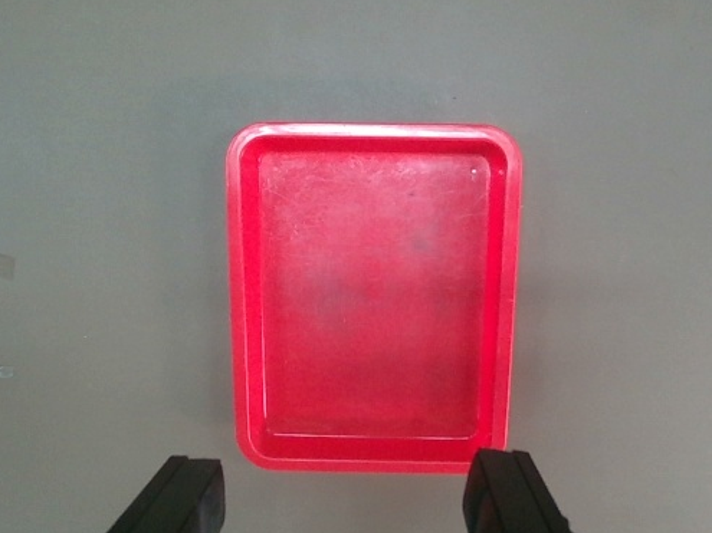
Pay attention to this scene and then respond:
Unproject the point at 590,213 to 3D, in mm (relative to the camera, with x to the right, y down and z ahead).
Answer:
(223, -50, 519)

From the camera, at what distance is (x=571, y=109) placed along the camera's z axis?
50.7 centimetres

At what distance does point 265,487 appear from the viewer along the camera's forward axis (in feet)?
1.913

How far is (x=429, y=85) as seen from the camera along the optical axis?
1.685ft

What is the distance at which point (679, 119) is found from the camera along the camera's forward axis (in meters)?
0.501

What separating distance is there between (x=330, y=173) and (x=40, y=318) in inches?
12.94

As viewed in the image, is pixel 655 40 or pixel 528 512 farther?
pixel 655 40

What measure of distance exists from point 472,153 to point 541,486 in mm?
393

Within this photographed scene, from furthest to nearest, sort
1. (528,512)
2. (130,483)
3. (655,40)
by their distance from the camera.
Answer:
(130,483) > (655,40) > (528,512)

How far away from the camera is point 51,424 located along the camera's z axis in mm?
590

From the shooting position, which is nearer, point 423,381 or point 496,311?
point 496,311

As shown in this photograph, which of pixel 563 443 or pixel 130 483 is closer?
pixel 563 443

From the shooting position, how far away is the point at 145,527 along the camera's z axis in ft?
0.475

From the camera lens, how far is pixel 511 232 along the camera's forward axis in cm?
49.9

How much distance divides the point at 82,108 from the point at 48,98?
1.32 inches

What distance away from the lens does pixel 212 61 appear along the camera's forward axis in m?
0.525

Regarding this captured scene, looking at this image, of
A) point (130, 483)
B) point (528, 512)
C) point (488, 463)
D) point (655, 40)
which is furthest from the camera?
point (130, 483)

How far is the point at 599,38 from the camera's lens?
496 mm

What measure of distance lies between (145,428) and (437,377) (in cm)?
30.8

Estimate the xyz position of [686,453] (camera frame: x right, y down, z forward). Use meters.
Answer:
(0.341, 0.193, 0.546)

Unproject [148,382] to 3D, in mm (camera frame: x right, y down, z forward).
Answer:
(-212, 120, 576)

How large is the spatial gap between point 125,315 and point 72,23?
0.276 meters

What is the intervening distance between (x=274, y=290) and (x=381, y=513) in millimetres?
263
